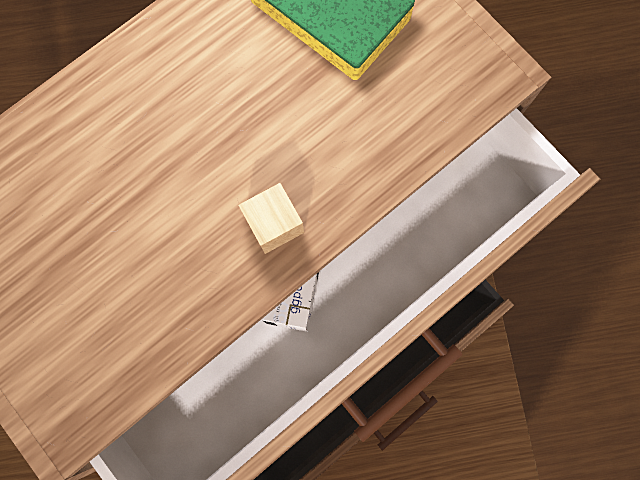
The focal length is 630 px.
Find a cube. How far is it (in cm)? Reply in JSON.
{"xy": [272, 218], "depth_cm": 43.1}
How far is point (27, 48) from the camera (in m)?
1.836
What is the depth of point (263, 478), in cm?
89.3
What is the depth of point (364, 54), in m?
0.461
